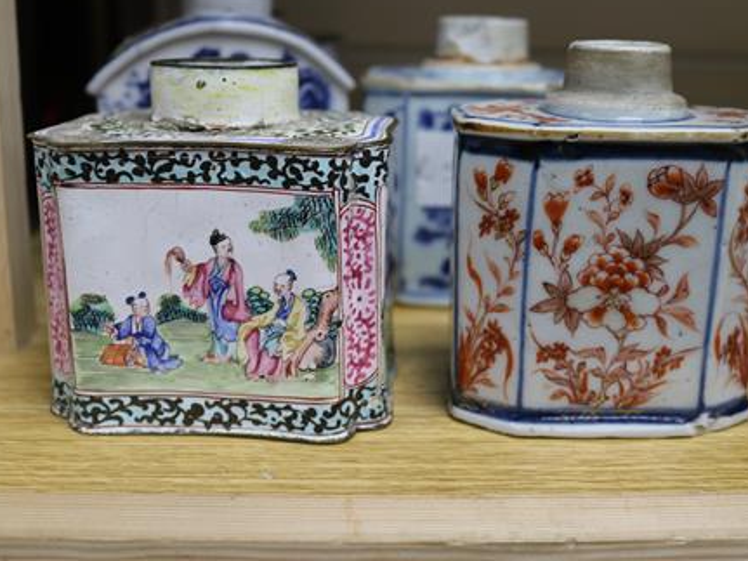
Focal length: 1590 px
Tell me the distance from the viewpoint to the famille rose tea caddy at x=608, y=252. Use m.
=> Roughly 0.476 m.
